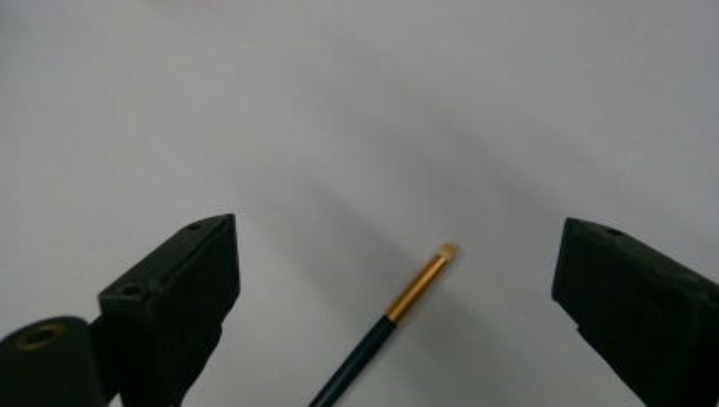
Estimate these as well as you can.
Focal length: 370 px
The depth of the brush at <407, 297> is 16 centimeters.
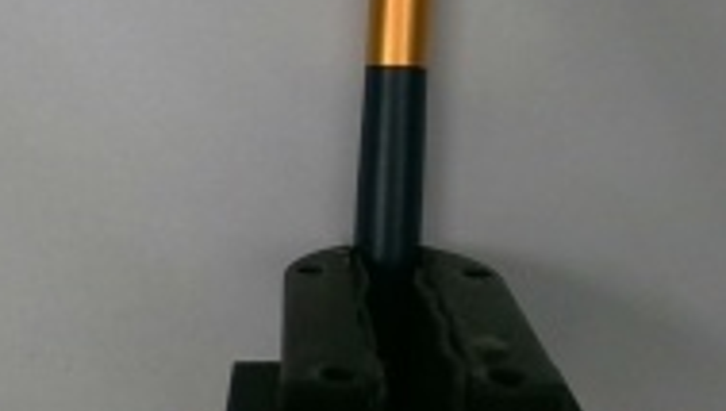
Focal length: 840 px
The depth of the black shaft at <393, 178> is 10 centimeters.
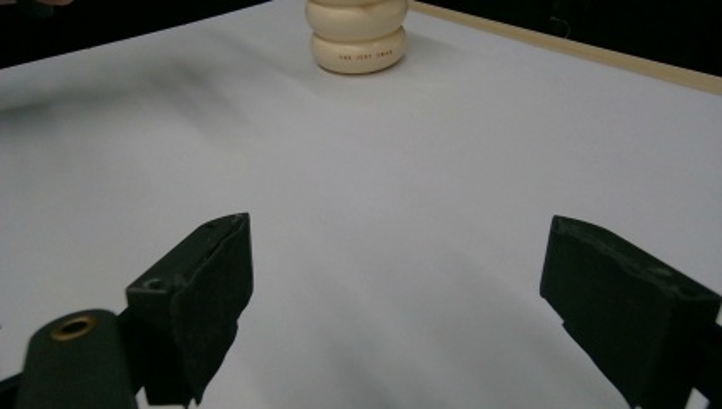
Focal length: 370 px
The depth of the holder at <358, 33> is 35 centimeters.
